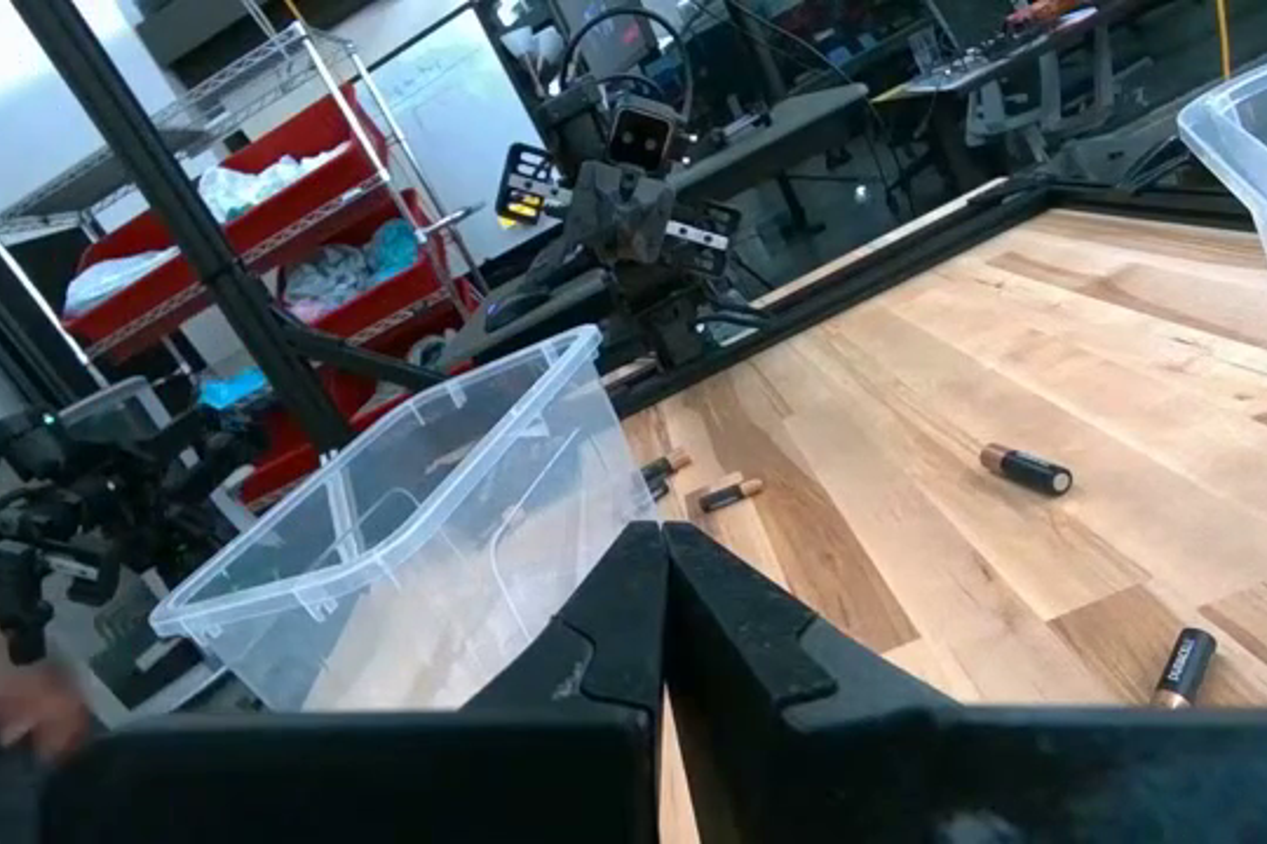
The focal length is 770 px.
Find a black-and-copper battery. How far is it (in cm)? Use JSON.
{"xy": [1012, 465], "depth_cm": 37.7}
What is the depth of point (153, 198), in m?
0.66
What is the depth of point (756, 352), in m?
0.74
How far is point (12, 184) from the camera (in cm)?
229.3
